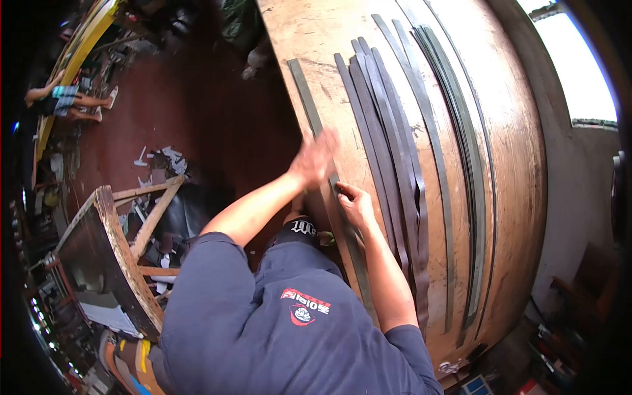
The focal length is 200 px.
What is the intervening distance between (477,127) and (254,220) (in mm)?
792

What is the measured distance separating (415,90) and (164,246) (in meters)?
1.735

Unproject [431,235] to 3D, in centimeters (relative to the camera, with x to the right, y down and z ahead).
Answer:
(37.8, 10.9, 60.1)

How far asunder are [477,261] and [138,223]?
100.40 inches

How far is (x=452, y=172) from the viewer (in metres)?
0.562

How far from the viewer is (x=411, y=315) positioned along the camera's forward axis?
0.349m

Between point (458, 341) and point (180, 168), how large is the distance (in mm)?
2355

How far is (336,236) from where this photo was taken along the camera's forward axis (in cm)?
58.4

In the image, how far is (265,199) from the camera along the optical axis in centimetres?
41.0

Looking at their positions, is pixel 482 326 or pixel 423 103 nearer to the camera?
pixel 423 103

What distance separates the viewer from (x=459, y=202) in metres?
0.586

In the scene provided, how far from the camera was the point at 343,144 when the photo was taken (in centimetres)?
52.7

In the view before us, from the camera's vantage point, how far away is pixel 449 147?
545 mm

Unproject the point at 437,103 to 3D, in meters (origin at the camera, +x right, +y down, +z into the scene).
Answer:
(0.380, -0.318, 0.512)

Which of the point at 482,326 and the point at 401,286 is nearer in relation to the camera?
the point at 401,286

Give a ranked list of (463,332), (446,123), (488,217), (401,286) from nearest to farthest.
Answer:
(401,286) < (446,123) < (488,217) < (463,332)

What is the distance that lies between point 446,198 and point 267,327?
0.636m

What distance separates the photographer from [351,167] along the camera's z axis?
539 mm

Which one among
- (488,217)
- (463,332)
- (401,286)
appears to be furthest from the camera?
(463,332)

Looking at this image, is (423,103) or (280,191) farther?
(423,103)

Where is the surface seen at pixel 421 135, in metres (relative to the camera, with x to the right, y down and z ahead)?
(0.305, -0.201, 0.529)

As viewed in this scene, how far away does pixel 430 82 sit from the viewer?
49.6 cm

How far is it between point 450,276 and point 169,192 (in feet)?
5.120
